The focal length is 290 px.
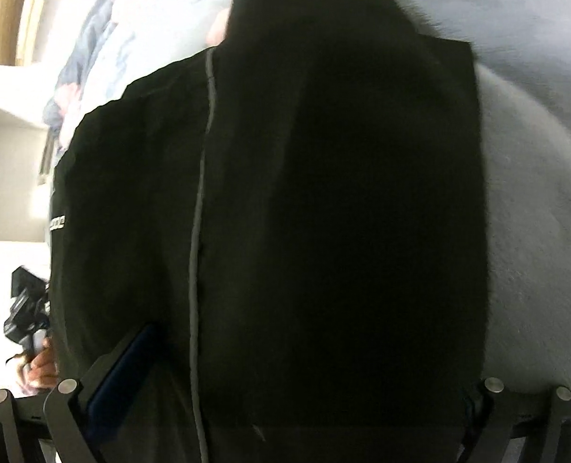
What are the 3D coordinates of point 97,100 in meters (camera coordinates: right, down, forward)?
(-0.379, -0.269, 0.452)

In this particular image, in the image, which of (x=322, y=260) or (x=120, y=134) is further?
(x=120, y=134)

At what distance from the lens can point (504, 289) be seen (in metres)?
0.074

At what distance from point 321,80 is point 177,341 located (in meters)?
0.109

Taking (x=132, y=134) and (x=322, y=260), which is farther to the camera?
(x=132, y=134)

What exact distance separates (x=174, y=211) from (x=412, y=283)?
0.313 ft

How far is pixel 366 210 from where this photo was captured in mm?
77

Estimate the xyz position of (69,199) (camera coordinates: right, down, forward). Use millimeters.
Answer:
(-128, -20, 136)

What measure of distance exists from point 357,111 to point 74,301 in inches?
6.30

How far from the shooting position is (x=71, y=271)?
12.6cm

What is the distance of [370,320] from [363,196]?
3.4cm

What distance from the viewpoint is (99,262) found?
0.410 ft

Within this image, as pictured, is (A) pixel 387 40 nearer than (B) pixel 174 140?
Yes

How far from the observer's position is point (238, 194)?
3.70 inches

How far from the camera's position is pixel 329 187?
0.264 ft

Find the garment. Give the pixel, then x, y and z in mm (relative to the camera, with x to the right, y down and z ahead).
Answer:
(331, 232), at (13, 0, 79)

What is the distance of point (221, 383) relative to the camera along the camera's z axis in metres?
0.088

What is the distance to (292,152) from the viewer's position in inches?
3.30
